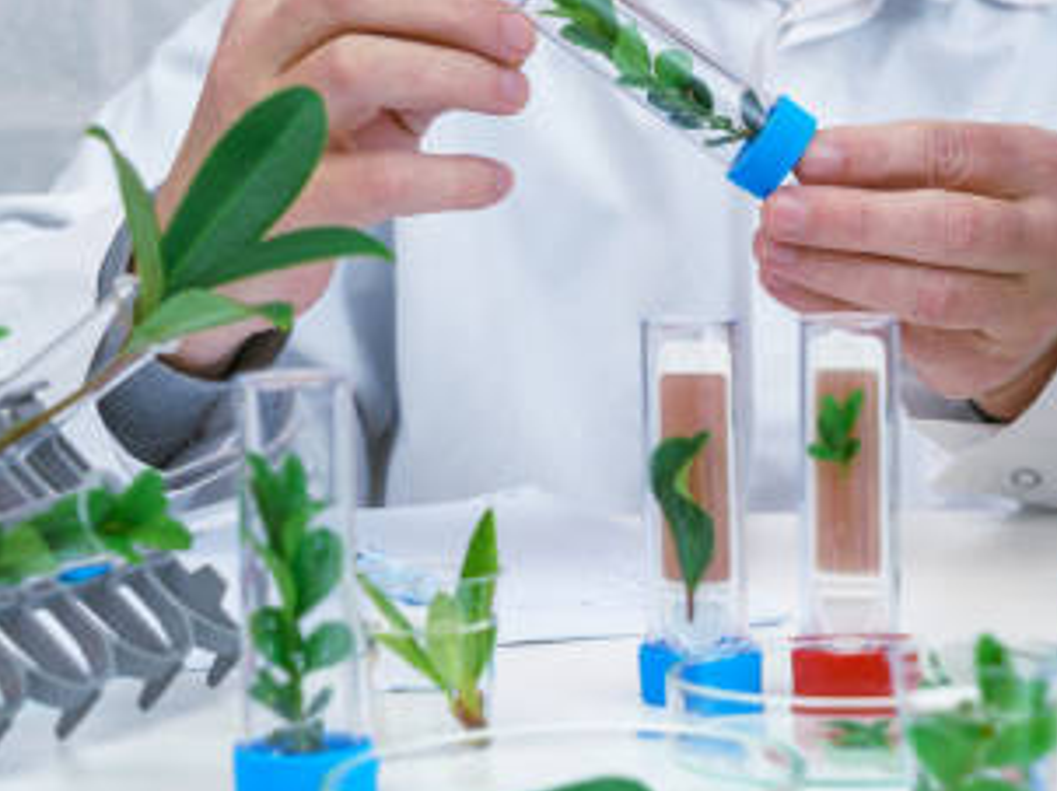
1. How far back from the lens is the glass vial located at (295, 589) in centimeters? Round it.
It's 81 cm away.
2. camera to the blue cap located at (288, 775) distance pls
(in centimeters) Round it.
About 81 cm from the camera.
